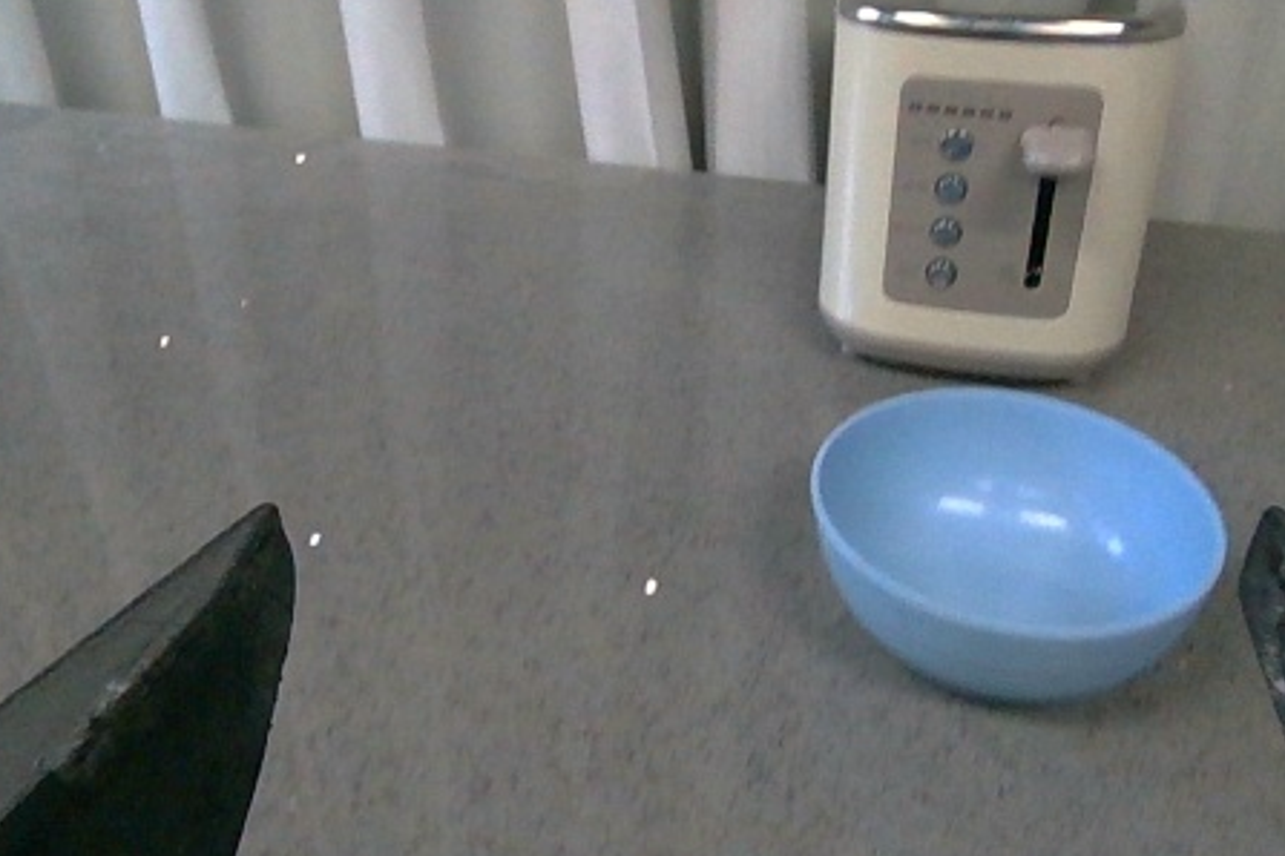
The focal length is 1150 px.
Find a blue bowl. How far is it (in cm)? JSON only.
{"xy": [1021, 547], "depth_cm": 41.9}
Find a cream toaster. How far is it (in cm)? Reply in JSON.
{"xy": [1001, 61], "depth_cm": 48.6}
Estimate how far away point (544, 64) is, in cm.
81.1
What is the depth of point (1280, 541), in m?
0.095
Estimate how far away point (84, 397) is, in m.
0.545
